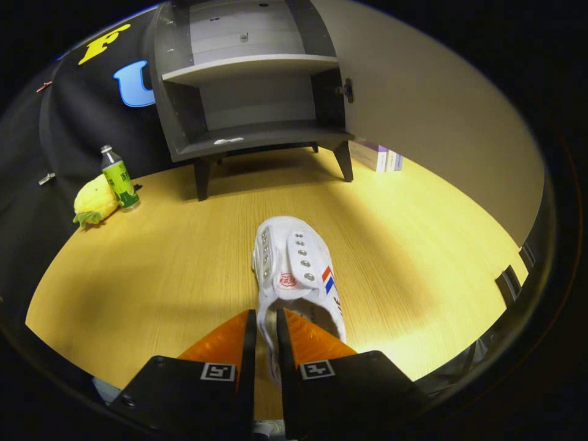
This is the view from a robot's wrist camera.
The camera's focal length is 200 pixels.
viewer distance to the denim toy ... Not in frame
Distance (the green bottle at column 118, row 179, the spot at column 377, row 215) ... 23.0 inches
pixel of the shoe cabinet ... column 250, row 92
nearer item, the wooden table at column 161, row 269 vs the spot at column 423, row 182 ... The wooden table at column 161, row 269
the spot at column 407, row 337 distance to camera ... 6.4 inches
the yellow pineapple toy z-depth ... 13.2 inches
